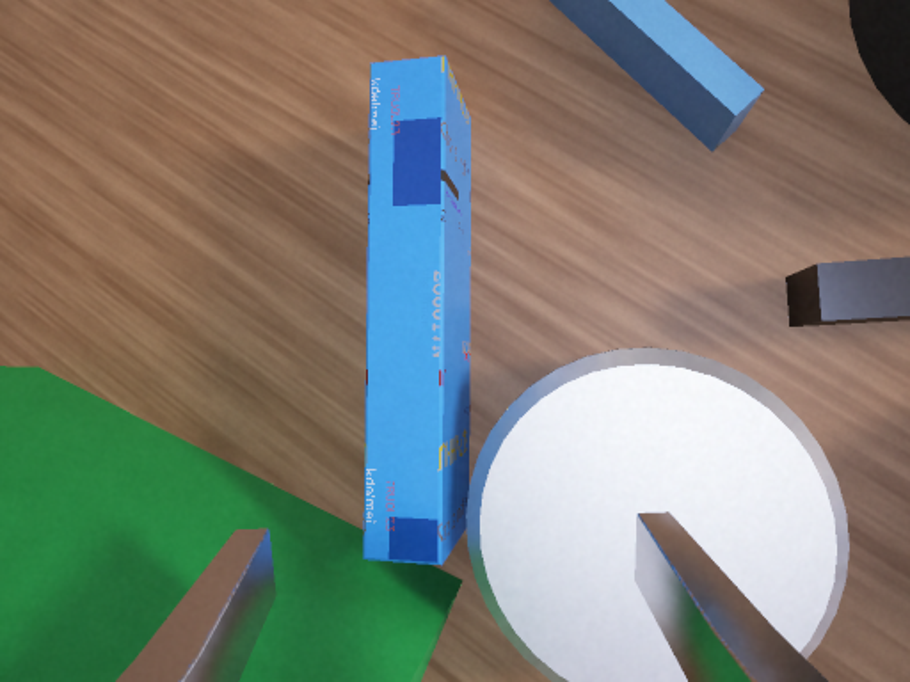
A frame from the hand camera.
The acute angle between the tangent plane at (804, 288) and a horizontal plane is 90°.
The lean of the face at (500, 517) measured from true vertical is 90°.
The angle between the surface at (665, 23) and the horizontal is 0°.
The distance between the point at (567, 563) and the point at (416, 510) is 4 cm.
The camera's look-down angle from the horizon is 78°.
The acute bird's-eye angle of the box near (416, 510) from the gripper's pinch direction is 87°.
